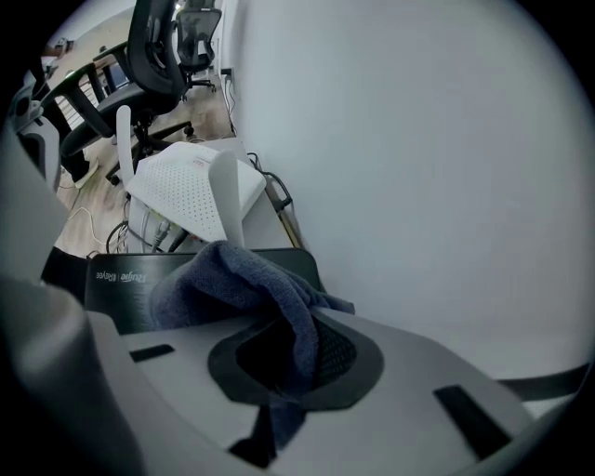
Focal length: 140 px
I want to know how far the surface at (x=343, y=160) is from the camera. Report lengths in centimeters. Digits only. 12.6
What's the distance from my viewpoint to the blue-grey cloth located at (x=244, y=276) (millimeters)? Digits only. 82
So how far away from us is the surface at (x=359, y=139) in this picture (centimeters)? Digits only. 10.2
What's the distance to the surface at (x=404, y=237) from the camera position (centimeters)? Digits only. 9.3
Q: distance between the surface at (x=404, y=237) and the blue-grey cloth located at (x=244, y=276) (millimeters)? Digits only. 118
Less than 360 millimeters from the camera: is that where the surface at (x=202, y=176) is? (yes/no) yes
